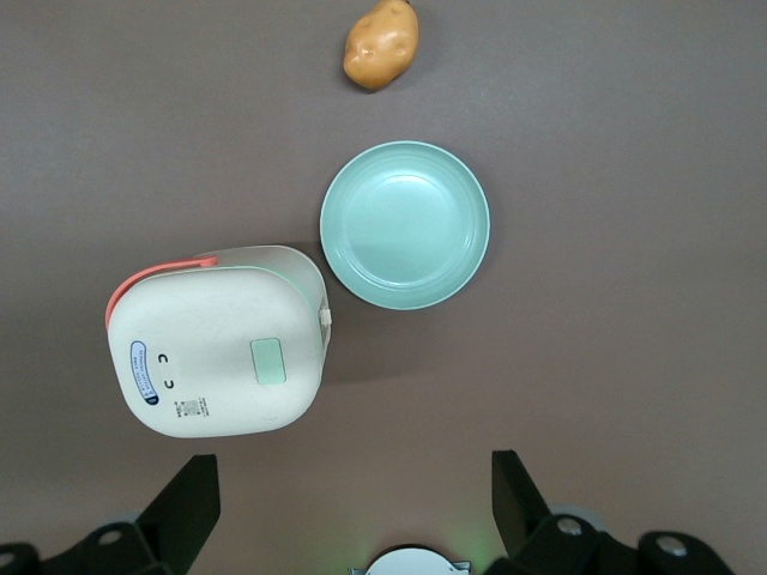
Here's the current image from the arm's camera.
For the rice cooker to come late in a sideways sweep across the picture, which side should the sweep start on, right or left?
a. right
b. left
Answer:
a
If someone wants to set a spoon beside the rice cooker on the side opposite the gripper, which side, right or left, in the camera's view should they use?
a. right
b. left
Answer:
b
